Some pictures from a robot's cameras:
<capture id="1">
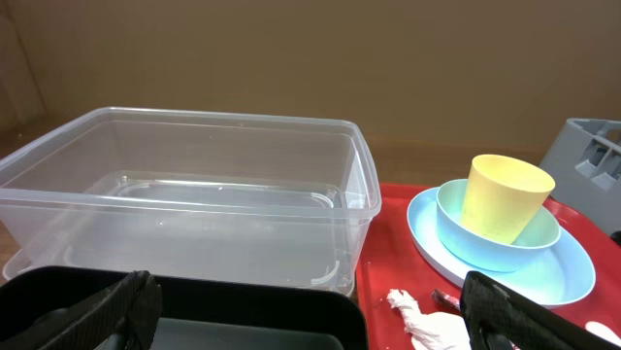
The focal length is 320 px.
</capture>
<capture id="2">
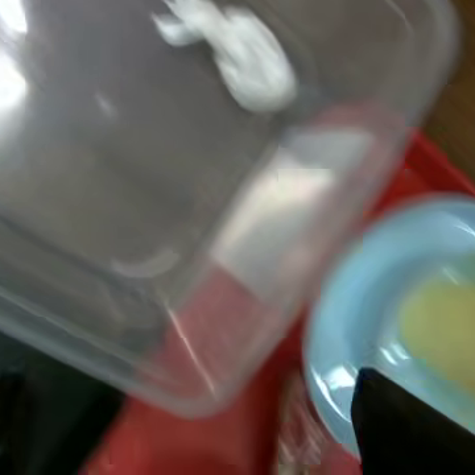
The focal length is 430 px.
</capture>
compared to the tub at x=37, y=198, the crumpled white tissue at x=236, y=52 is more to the right in this shot.
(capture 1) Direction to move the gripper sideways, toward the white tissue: right.
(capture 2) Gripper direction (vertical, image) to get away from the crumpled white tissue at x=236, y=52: down.
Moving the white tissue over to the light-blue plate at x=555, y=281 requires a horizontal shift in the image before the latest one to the right.
